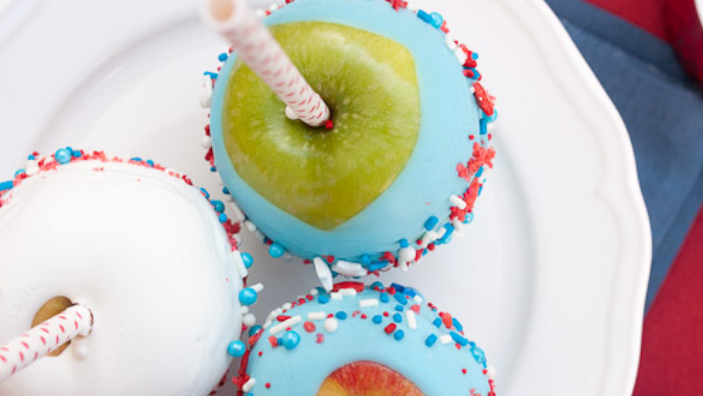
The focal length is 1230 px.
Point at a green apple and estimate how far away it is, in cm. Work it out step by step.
Location: (338, 149)
Edges: (262, 195), (398, 44)
Size in the image = √((398 − 262)² + (195 − 44)²) = 203 px
Actual size ≈ 5.8 cm
Depth = focal length × actual size / size in the image = 1230 × 5.8 / 203 = 35.1 cm
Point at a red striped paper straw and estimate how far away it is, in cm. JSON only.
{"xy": [263, 54], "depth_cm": 26.9}
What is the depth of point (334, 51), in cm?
34.8
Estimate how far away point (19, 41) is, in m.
0.408
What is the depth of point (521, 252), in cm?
42.6
